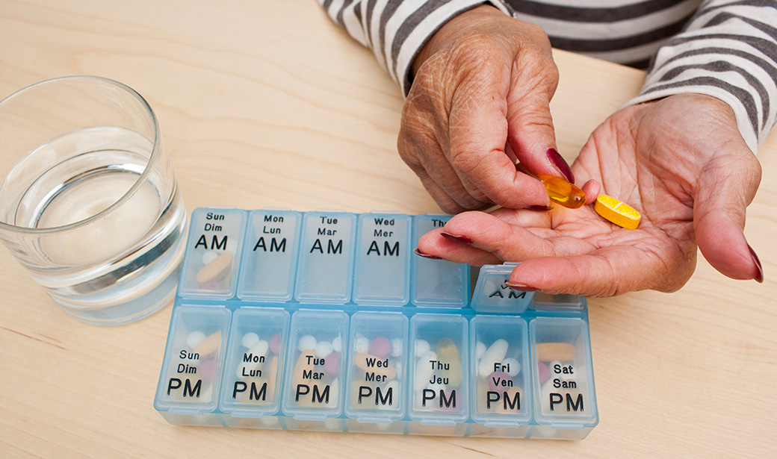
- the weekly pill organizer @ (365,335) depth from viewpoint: 30.0 centimetres
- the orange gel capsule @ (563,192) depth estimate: 31.1 centimetres
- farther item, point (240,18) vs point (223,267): Point (240,18)
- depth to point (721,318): 31.8 centimetres
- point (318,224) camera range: 32.5 centimetres
